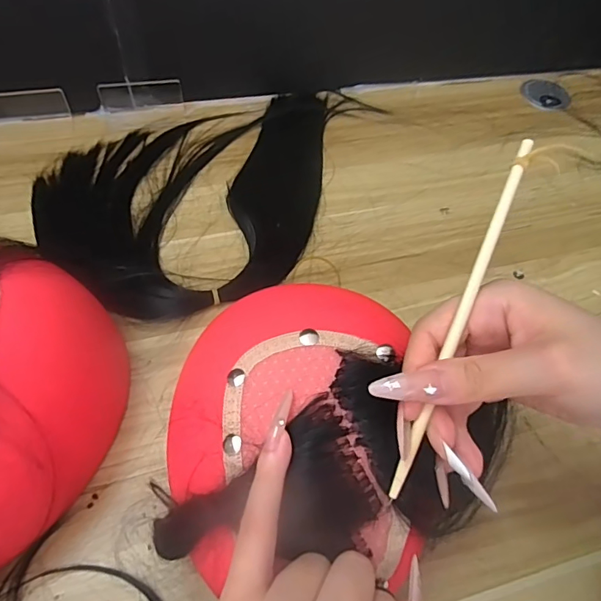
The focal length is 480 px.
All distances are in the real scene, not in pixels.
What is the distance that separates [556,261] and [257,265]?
0.274 metres

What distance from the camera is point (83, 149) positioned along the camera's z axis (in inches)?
18.44

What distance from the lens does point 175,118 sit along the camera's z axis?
50.3 centimetres

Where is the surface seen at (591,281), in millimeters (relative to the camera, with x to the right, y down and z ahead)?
(263, -17, 433)

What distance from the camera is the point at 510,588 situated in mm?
295

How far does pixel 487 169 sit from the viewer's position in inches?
19.80

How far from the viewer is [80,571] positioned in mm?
285

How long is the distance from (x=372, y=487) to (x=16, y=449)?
0.557ft

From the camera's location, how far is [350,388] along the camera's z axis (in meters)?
0.226

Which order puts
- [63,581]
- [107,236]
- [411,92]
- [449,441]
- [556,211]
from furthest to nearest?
[411,92] > [556,211] > [107,236] > [63,581] > [449,441]

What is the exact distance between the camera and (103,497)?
30.8 centimetres

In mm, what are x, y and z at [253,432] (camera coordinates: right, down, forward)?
(-22, 61, 221)

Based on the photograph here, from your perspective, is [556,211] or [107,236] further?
[556,211]

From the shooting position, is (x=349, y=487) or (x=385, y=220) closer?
(x=349, y=487)

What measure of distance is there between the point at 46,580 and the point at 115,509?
50mm

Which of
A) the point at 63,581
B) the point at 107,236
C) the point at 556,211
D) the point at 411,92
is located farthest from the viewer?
the point at 411,92

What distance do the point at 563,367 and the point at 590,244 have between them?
0.322m

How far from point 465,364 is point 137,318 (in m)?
0.262

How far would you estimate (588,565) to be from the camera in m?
0.306

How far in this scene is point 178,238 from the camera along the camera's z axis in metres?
0.421

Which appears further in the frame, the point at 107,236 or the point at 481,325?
the point at 107,236

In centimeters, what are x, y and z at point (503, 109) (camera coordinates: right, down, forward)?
(23.8, -22.4, 56.2)

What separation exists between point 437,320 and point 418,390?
1.55 inches
